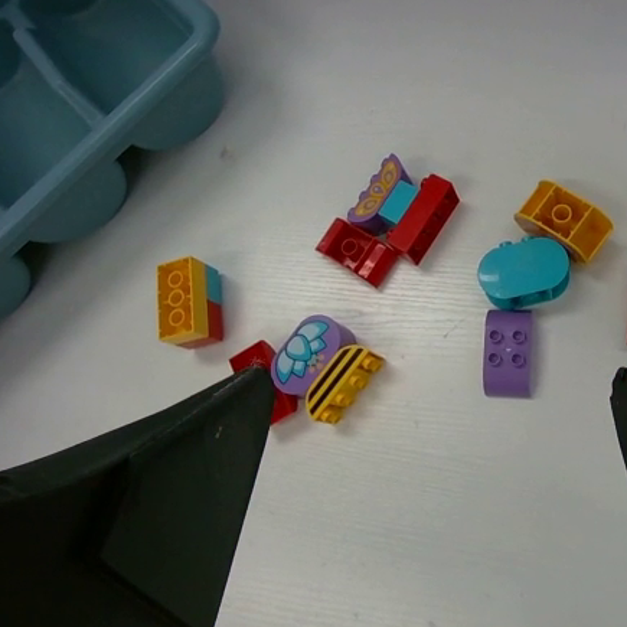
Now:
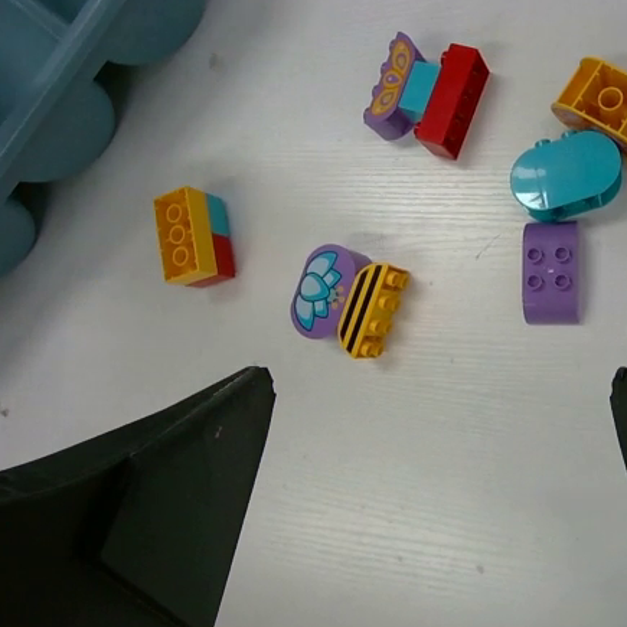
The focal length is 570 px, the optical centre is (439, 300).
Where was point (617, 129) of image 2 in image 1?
[566, 237]
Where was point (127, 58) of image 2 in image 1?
[149, 143]
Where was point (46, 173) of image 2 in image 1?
[54, 235]
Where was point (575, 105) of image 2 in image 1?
[534, 216]
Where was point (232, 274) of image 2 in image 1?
[221, 338]
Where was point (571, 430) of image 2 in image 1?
[520, 492]
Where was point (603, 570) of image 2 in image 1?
[545, 624]
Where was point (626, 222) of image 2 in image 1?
[571, 314]
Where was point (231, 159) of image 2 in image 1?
[230, 237]
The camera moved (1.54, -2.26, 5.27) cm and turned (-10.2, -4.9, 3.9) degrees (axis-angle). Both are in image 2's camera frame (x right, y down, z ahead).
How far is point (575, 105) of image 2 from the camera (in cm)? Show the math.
In image 1: (534, 216)
Lens distortion: small
With the camera's turn undone = (534, 216) rotated by (10.2, 4.9, -3.9) degrees = (581, 97)
Parallax in y = 97 - 105 = -8 px, too small to triangulate
Depth ~ 31.3 cm
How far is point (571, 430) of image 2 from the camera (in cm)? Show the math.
In image 1: (520, 492)
Lens distortion: small
With the camera's turn undone = (520, 492) rotated by (10.2, 4.9, -3.9) degrees = (575, 379)
Parallax in y = 379 - 430 = -51 px
Pixels from centre = 379 - 300 = 79 px
Depth = (focal length * move down - pixels from centre * move ahead) / parallax = (570 * (-2.26) - 79 * 5.27) / (-51) = (-1288.2 - 416.33) / (-51) = -1704.53 / (-51) = 33.4 cm
